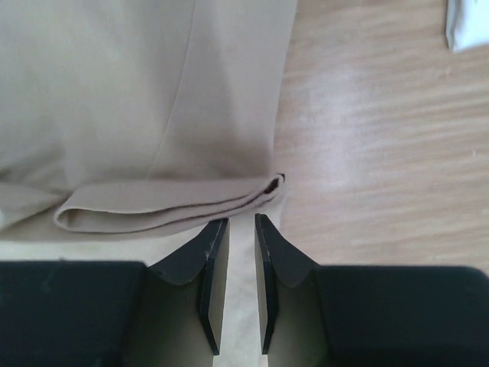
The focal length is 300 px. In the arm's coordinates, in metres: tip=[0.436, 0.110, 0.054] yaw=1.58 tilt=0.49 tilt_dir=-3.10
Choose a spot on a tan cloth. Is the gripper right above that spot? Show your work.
Tan cloth: pixel (138, 105)
Going straight down, the gripper lands at: (240, 209)
Error right in the picture ≈ -0.054 m
Error up in the picture ≈ 0.051 m
Picture right, in the arm's axes = (cos(yaw), sin(yaw)) = (cos(1.58), sin(1.58)) = (-0.009, 1.000)
Picture up, in the arm's axes = (-sin(yaw), cos(yaw)) = (-1.000, -0.009)
Move = error right × picture right + error up × picture up = -0.054 × (-0.009, 1.000) + 0.051 × (-1.000, -0.009) = (-0.051, -0.054) m
Goal = tip + move = (0.436, 0.110) + (-0.051, -0.054) = (0.385, 0.056) m
Distance to move = √((-0.051)² + (-0.054)²) = 0.074 m
Lined up (within 0.02 m)? 0.074 ≥ 0.02, so no
